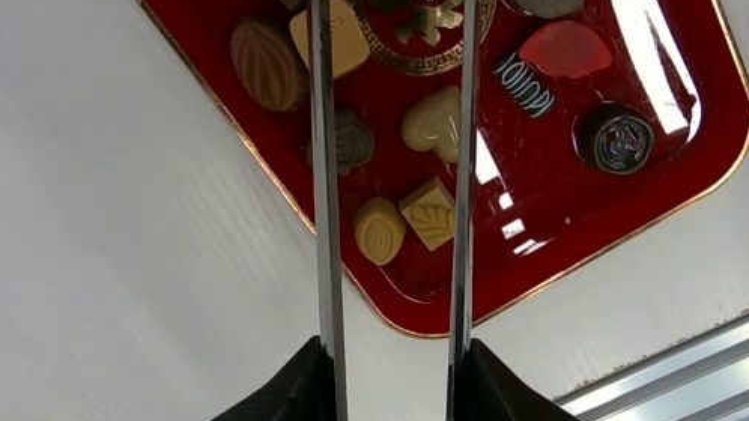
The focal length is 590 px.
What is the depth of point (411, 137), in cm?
22.7
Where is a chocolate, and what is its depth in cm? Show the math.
Location: (614, 137)
Opposite edges: (583, 120), (647, 158)
Apparent size = sqrt((647 - 583)^2 + (158 - 120)^2) = 74 px
Physical size: about 2.9 cm
Distance from the camera = focal length * physical size / apparent size = 590 * 2.9 / 74 = 23.1 cm
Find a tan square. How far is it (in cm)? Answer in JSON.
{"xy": [427, 209], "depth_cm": 23.4}
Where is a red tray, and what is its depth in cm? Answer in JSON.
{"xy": [551, 212], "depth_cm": 25.1}
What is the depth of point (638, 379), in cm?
29.1
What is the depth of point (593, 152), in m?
0.228
